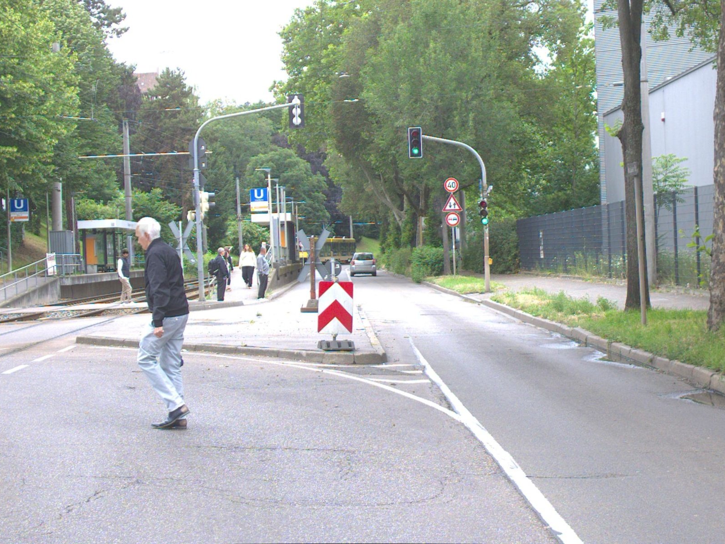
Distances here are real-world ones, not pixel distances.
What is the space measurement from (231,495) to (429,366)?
11732 millimetres

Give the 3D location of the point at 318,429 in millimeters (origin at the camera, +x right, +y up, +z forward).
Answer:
(-382, -1348, 13435)

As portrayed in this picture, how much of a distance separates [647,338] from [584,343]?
3717 mm

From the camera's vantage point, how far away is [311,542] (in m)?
8.22

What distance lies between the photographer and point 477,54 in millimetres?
73408

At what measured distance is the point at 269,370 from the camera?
65.1 feet

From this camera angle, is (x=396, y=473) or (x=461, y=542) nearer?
(x=461, y=542)

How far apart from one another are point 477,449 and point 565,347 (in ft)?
44.4

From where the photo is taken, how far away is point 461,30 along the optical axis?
66.9m

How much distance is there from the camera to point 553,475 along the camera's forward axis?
10.8m

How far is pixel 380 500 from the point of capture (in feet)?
31.5

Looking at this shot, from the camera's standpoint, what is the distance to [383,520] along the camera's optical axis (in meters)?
8.82

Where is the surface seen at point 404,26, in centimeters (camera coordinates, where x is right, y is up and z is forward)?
(201, 1166, 7427)

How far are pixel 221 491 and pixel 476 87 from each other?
58431 millimetres

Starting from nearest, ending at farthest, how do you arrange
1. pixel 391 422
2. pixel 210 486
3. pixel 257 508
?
pixel 257 508 < pixel 210 486 < pixel 391 422

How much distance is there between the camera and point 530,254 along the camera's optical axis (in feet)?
251

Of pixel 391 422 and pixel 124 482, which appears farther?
pixel 391 422

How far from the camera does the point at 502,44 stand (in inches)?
2703

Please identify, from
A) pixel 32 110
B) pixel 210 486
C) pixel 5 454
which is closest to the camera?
pixel 210 486

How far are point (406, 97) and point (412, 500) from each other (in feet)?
193

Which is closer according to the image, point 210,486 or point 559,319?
point 210,486

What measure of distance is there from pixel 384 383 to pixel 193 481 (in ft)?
26.6

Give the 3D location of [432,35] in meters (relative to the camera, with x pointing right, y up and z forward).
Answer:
(3.08, 10.25, 67.80)
